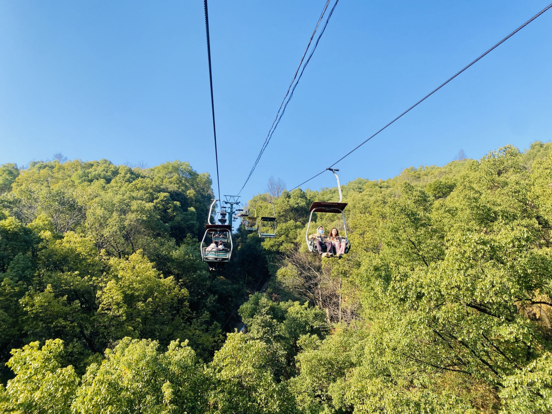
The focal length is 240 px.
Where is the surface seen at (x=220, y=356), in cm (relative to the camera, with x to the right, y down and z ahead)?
(-228, 611, 1003)

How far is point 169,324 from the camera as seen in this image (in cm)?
1847

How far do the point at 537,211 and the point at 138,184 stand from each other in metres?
40.0

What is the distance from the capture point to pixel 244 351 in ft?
32.9

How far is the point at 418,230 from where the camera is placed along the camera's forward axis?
42.1 feet

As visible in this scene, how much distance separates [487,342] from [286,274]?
20.5 meters

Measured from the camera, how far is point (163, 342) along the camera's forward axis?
16969mm

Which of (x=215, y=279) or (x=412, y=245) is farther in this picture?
(x=215, y=279)

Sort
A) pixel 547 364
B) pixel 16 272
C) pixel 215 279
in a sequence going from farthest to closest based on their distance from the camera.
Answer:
1. pixel 215 279
2. pixel 16 272
3. pixel 547 364

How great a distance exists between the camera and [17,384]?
21.3 ft

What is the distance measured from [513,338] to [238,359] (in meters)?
9.07

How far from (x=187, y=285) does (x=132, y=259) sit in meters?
8.48

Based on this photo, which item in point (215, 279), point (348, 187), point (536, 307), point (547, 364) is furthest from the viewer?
point (348, 187)

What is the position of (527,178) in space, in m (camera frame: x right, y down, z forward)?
(17.56, -2.00, 17.11)

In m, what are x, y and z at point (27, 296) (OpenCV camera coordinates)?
(-12.49, 4.52, 12.33)

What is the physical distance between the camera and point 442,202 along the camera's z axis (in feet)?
52.5

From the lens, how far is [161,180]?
42875 millimetres

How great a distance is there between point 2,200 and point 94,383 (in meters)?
22.5

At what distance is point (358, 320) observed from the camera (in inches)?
725

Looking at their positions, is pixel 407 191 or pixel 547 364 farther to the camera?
pixel 407 191

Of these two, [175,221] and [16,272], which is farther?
[175,221]

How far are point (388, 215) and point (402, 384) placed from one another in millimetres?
9414

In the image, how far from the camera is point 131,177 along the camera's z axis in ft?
128
